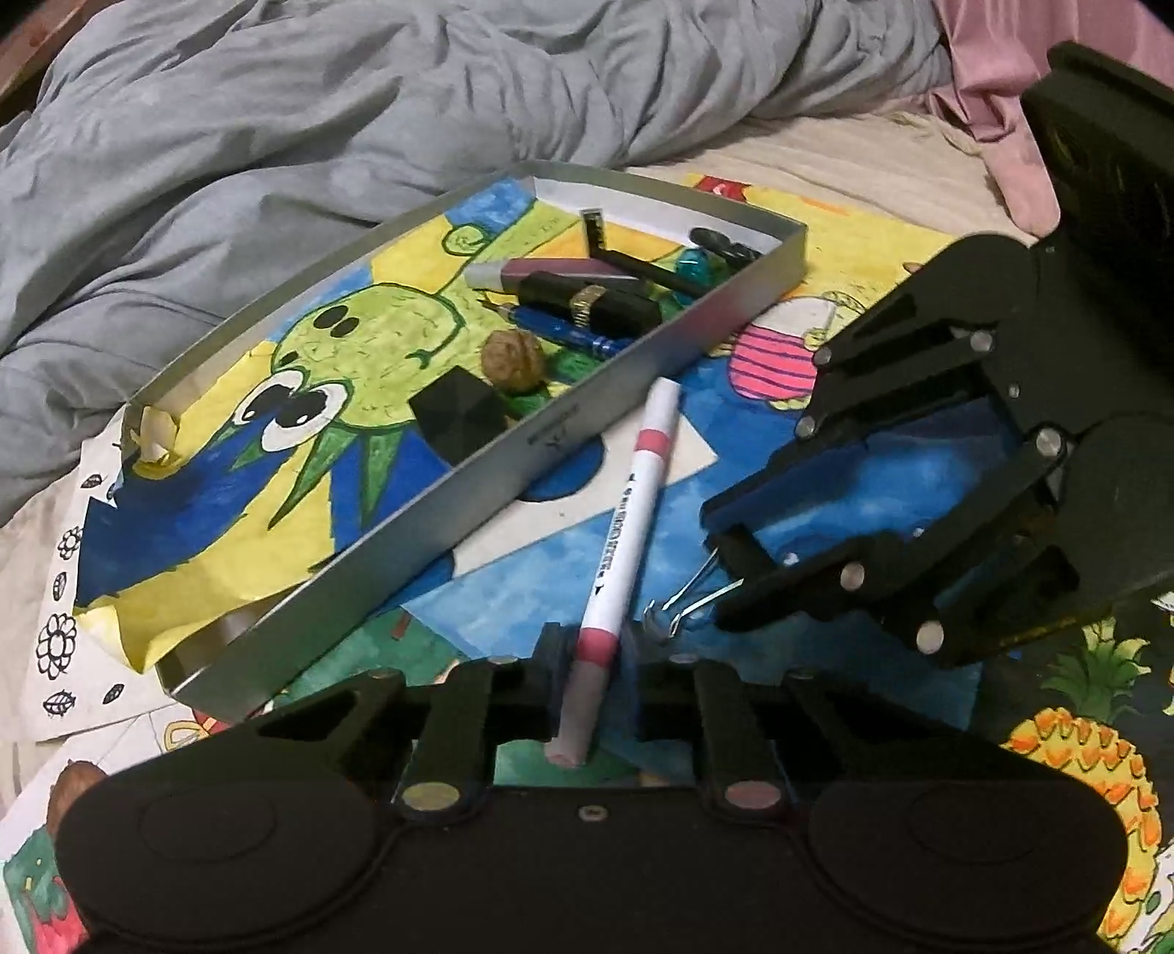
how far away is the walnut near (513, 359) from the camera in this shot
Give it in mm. Around 230 mm
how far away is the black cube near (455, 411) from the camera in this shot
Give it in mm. Around 214 mm
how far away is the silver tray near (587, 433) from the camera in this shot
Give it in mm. Around 215 mm
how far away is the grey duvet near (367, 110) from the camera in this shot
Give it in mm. Around 321 mm
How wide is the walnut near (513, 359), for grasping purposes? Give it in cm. Around 2.9 cm
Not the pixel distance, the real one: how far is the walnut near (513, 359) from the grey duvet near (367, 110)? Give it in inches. Around 11.8 in
